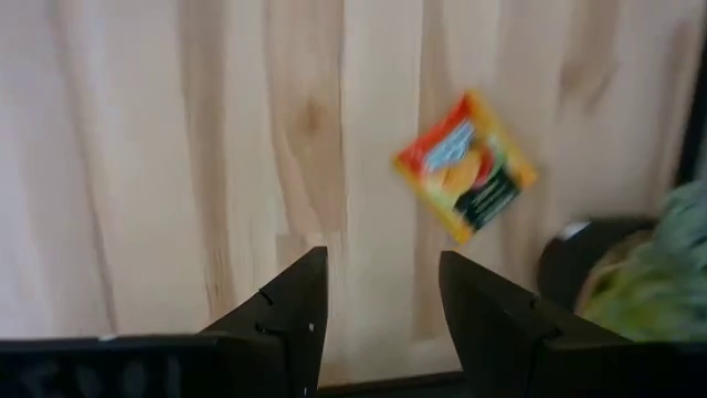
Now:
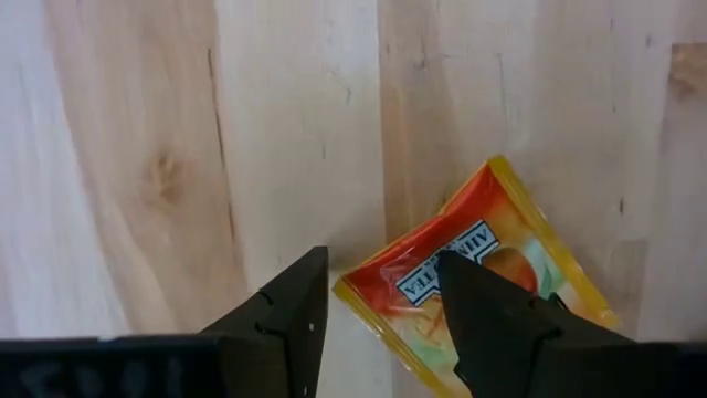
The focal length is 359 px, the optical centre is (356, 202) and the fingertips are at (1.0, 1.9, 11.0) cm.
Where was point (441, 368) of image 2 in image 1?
[446, 207]
